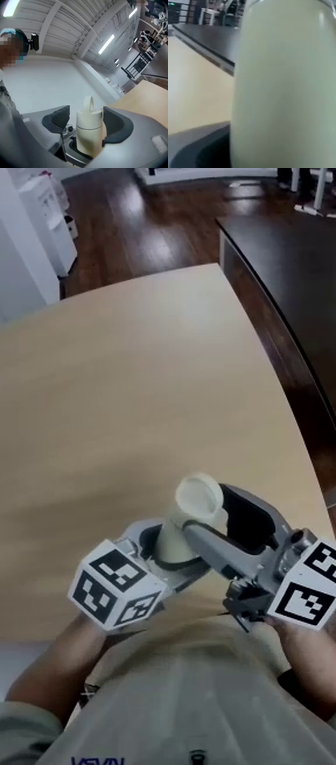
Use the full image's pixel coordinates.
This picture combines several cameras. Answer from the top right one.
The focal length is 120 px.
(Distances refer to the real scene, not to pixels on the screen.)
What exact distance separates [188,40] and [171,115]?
720mm

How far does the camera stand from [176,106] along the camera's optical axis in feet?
1.121

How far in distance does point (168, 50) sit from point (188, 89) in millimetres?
334

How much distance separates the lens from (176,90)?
1.277 feet

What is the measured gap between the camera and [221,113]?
1.219ft

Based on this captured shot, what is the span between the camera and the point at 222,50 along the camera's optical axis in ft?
2.499

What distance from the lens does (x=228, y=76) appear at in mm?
546

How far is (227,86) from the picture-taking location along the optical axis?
48.3 cm

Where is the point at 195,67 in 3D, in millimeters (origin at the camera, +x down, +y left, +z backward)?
(-67, 250, -534)

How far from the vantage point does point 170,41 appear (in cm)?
66.6

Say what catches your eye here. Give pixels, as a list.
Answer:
- cup (292, 101)

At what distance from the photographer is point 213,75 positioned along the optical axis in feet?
1.705

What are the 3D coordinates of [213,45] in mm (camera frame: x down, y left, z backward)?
(-243, 257, -792)
